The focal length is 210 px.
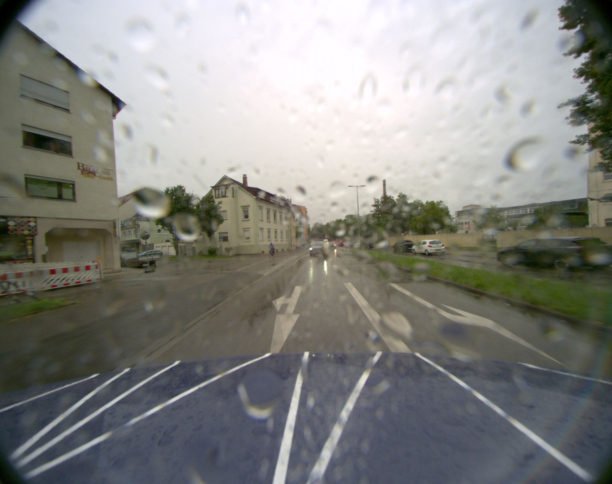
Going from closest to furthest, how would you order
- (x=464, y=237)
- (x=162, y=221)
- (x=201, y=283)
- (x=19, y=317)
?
(x=19, y=317)
(x=201, y=283)
(x=464, y=237)
(x=162, y=221)

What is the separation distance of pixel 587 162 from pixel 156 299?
61.1 meters

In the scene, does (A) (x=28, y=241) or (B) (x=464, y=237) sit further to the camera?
(B) (x=464, y=237)

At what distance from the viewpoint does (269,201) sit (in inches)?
1437

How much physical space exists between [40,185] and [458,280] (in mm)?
25069

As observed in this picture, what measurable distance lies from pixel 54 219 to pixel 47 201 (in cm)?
106

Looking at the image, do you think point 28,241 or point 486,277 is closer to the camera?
point 486,277

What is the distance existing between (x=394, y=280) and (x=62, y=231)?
20.5 meters

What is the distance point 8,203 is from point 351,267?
19.0m

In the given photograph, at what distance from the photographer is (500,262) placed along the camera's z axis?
12539 mm

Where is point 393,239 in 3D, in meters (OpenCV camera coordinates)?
(16.82, -0.89, 42.00)

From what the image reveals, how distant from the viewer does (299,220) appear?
250 ft

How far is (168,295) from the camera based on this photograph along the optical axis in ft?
24.1

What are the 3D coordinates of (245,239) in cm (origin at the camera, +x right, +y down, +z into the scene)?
(-990, -75, 3455)

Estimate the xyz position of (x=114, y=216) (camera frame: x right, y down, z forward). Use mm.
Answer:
(-13571, -1962, 15138)

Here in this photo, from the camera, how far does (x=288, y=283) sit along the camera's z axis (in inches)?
347

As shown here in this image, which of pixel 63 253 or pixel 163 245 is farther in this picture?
pixel 163 245

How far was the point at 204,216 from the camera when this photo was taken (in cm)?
2741

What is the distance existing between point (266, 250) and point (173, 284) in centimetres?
2661

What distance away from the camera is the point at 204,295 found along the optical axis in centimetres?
717

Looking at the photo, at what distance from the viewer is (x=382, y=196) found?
177 ft

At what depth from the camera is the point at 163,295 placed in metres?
7.39

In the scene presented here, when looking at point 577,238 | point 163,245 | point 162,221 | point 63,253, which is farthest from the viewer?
point 163,245
